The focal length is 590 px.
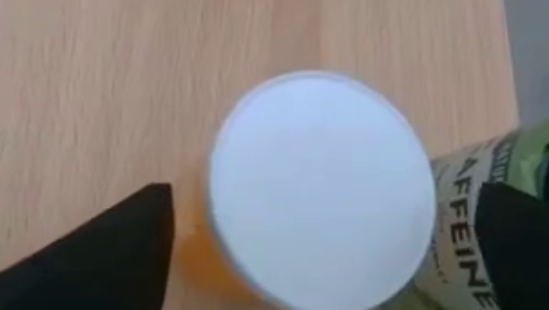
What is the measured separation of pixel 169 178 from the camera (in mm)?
165

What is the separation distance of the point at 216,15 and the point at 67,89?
51 mm

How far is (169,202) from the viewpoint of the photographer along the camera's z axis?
0.336 ft

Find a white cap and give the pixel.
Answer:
(317, 191)

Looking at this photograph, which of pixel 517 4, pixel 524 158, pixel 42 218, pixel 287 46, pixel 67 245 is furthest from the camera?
pixel 517 4

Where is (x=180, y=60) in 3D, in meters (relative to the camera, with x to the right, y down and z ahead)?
(-0.028, -0.028, 0.174)

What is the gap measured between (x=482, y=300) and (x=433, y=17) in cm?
11.9

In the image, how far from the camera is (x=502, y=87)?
214 mm

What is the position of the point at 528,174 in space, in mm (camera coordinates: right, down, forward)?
(48, 4, 112)

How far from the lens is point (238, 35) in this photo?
0.182 meters

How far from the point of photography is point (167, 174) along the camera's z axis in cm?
16.5

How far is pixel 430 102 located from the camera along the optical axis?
7.93 inches

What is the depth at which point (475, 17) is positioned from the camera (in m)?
0.217

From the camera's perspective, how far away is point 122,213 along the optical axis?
0.091 m

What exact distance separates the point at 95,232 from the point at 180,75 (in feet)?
0.317

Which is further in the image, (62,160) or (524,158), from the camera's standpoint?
(62,160)

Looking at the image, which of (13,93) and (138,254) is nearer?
(138,254)

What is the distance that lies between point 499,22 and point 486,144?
107 millimetres
